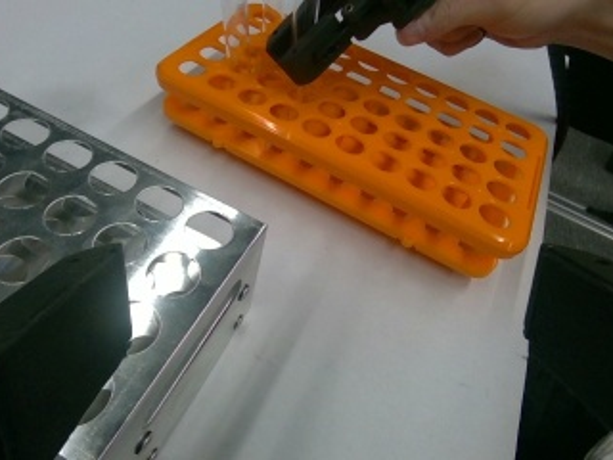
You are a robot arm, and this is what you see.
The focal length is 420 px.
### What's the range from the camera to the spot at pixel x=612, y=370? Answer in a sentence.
The photo places the spot at pixel x=612, y=370 at a depth of 7.1 centimetres.

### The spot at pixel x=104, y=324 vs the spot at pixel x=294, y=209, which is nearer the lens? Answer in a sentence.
Looking at the spot at pixel x=104, y=324 and the spot at pixel x=294, y=209, what sits nearer the lens is the spot at pixel x=104, y=324.

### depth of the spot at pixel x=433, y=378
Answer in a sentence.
In this image, the depth of the spot at pixel x=433, y=378 is roughly 22.3 centimetres.

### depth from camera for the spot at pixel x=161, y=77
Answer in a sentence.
The range from the camera to the spot at pixel x=161, y=77 is 25.6 centimetres.

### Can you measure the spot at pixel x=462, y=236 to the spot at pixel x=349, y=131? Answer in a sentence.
Measured point to point, the spot at pixel x=462, y=236 and the spot at pixel x=349, y=131 are 8.9 centimetres apart.

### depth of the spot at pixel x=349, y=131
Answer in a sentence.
The depth of the spot at pixel x=349, y=131 is 25.2 centimetres.

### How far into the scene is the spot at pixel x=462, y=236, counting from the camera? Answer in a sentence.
By my estimate, the spot at pixel x=462, y=236 is 23.1 centimetres from the camera.

